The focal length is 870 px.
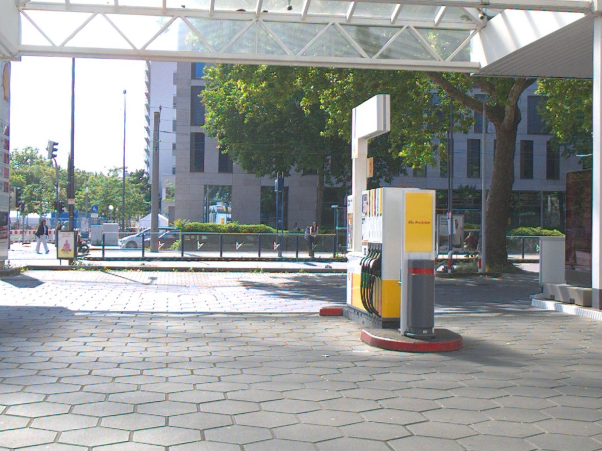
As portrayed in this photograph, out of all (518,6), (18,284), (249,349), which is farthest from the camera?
(18,284)

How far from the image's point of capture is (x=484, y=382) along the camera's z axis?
27.0 feet

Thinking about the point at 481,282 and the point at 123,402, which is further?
the point at 481,282

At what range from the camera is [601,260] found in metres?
15.0

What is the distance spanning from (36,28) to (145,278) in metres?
7.66

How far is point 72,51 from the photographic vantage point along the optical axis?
18886mm

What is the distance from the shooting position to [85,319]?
43.9ft

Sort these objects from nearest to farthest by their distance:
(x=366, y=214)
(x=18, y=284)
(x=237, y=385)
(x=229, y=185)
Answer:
(x=237, y=385) → (x=366, y=214) → (x=18, y=284) → (x=229, y=185)

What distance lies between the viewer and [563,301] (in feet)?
52.9

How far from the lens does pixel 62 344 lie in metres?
10.6

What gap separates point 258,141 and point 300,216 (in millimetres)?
16705

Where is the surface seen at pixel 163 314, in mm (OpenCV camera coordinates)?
(-2249, 1384, 14228)

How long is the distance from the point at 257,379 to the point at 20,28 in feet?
43.6

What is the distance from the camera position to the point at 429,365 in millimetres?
9354

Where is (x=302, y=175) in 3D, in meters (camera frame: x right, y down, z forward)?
(0.11, -3.56, 65.00)

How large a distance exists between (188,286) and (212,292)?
2.08 metres

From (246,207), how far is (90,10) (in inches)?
2302

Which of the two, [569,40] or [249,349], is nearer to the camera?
[249,349]

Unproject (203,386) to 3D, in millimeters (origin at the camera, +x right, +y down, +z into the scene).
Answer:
(-872, 1373, 7835)

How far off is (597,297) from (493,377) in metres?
7.35

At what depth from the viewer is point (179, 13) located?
63.0 ft

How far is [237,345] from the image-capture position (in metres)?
10.7

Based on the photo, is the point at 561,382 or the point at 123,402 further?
the point at 561,382
